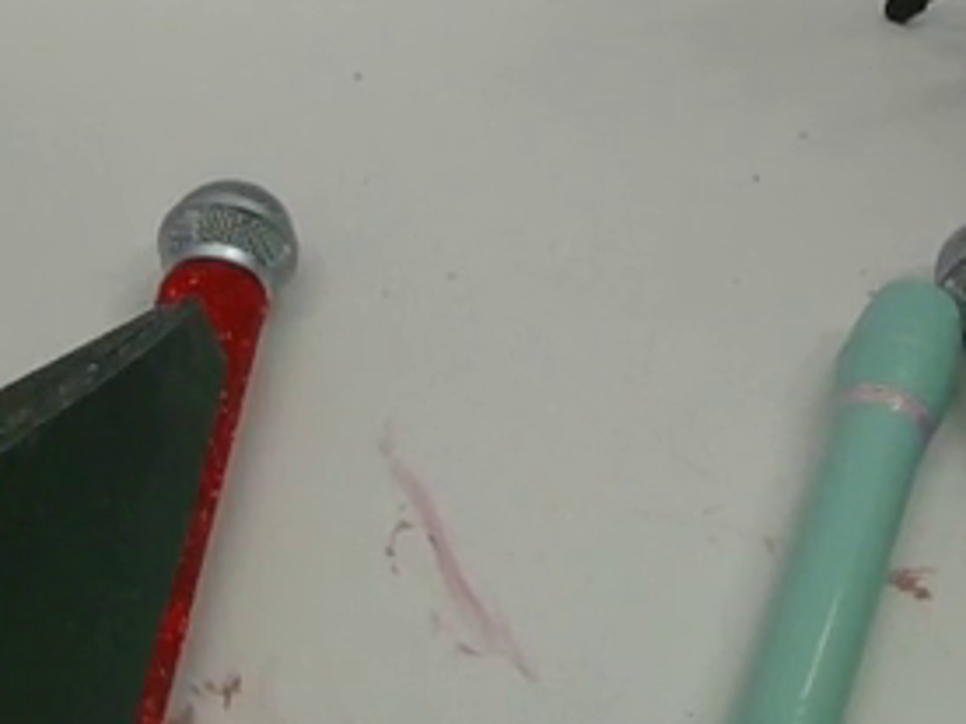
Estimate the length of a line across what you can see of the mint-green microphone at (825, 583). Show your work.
Real size ~ 3.1 cm
Opposite edges: (784, 570), (877, 601)
Apparent size = sqrt((877 - 784)**2 + (601 - 570)**2) = 98 px
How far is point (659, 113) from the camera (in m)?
0.665
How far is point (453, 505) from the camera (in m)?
0.479
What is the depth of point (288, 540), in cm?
45.9
